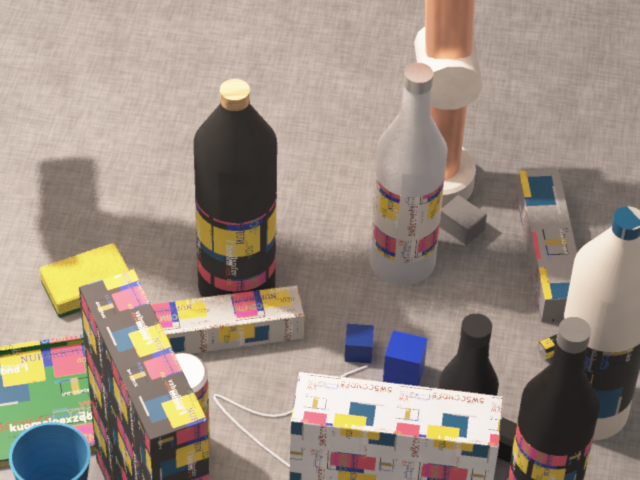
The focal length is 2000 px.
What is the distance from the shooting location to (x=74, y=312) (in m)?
2.238

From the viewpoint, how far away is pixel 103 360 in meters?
1.881

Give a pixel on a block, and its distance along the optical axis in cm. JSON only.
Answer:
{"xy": [404, 359], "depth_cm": 214.9}

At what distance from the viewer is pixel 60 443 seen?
205.0 cm

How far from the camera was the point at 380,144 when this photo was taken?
215.5cm

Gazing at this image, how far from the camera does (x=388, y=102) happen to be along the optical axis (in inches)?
97.15

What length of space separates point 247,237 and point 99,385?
28.4cm

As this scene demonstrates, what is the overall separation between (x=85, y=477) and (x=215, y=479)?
154 millimetres

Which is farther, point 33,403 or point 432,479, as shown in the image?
point 33,403

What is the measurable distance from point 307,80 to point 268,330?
416 mm

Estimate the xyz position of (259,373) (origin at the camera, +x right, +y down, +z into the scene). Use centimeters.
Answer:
(-6.6, 14.6, 219.2)

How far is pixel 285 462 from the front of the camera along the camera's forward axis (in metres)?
2.113

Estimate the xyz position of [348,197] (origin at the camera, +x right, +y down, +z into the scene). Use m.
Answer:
(0.034, -0.050, 2.364)

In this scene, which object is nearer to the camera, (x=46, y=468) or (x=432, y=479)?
(x=432, y=479)

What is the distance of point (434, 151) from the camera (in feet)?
7.007

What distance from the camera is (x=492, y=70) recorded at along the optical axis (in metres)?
2.509

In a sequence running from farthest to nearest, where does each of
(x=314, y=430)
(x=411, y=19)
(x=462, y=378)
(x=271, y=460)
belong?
1. (x=411, y=19)
2. (x=271, y=460)
3. (x=462, y=378)
4. (x=314, y=430)

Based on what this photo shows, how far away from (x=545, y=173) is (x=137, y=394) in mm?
715
